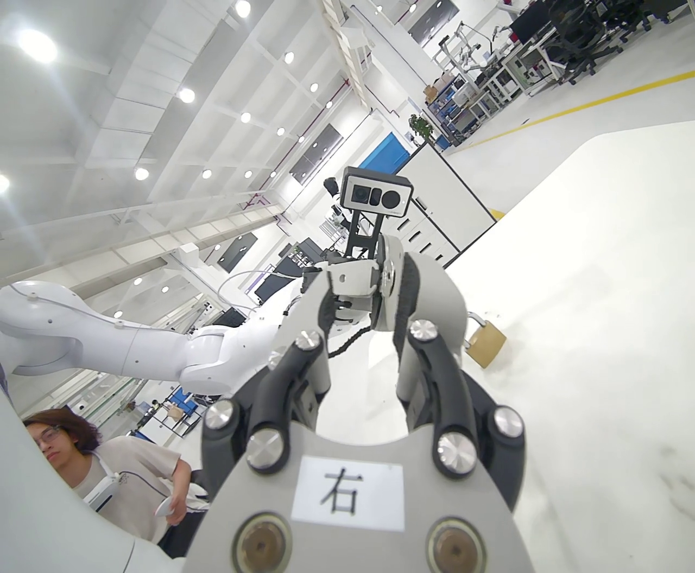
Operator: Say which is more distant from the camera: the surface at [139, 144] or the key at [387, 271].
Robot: surface at [139, 144]
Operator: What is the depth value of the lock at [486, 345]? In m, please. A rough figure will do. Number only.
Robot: 0.29
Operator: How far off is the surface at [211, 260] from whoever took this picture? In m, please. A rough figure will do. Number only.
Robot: 5.47
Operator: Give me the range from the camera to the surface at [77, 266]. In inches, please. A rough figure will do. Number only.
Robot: 126
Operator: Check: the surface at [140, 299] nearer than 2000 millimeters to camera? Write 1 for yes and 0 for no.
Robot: 0
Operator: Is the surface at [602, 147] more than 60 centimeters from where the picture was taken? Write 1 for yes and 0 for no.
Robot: 0
